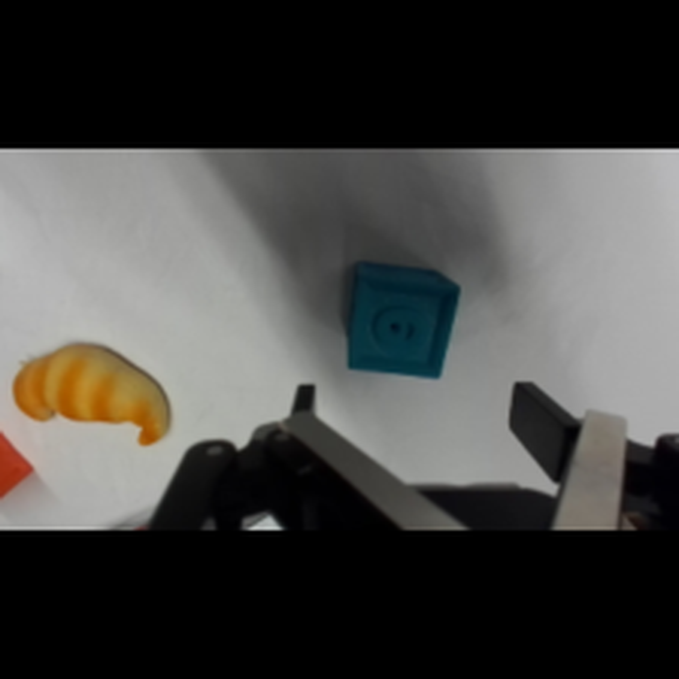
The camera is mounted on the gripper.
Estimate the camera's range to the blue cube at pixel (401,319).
~194mm
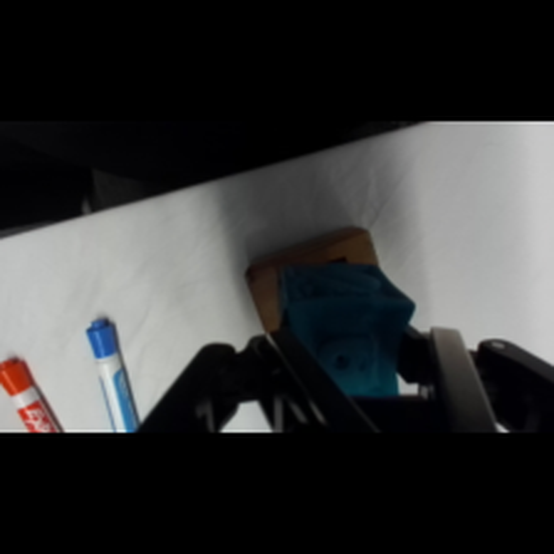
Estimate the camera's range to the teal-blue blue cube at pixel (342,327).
~128mm
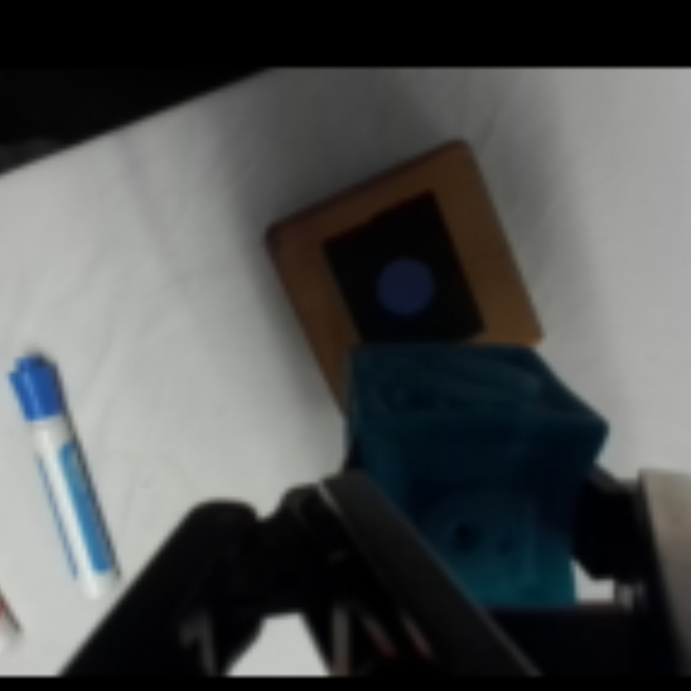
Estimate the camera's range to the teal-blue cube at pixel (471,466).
~128mm
